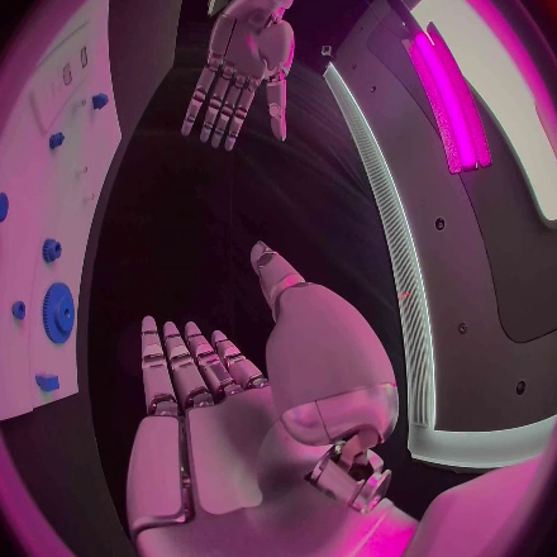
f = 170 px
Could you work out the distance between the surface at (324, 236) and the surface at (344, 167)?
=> 72.7cm
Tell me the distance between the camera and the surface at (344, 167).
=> 121.4cm
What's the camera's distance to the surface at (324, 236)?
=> 83.3cm
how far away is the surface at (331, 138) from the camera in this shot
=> 128.6cm
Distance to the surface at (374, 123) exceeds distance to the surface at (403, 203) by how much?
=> 29.4cm
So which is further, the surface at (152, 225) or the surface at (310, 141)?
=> The surface at (310, 141)
